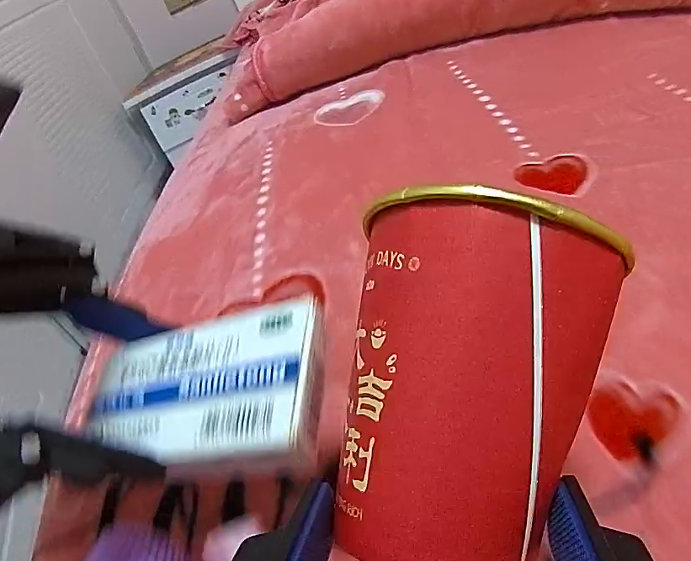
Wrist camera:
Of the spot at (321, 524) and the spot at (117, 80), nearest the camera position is the spot at (321, 524).
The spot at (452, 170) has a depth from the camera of 40.8 cm.
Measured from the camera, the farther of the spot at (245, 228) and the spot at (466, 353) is the spot at (245, 228).
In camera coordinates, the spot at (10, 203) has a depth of 98.3 cm.
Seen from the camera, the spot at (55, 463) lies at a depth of 14.7 cm.
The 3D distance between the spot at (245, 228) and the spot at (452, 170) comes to 18.2 cm.
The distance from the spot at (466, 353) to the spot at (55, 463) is 14.0 cm.
